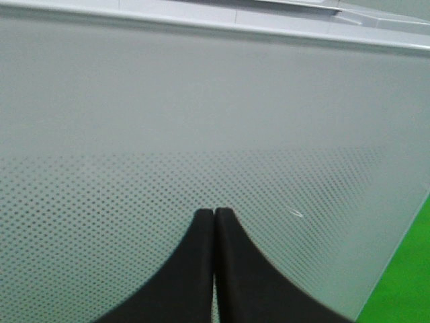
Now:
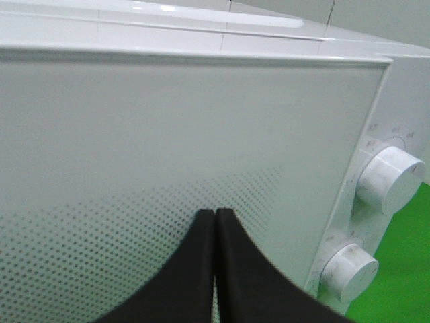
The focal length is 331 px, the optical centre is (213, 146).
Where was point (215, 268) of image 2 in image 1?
on the gripper
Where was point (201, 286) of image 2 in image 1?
on the gripper
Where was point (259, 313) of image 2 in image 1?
on the gripper
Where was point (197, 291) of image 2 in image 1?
on the gripper
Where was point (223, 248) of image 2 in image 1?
on the gripper
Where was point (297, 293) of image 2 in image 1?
on the gripper
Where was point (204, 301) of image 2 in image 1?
on the gripper
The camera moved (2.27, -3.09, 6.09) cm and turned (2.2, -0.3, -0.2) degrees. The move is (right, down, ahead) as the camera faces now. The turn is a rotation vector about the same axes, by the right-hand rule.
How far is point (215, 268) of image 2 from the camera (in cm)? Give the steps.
In image 1: it moves with the camera, so can't triangulate
Depth by eye ≈ 10.4 cm
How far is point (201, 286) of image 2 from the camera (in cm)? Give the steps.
In image 1: it moves with the camera, so can't triangulate
Depth by eye ≈ 7.2 cm
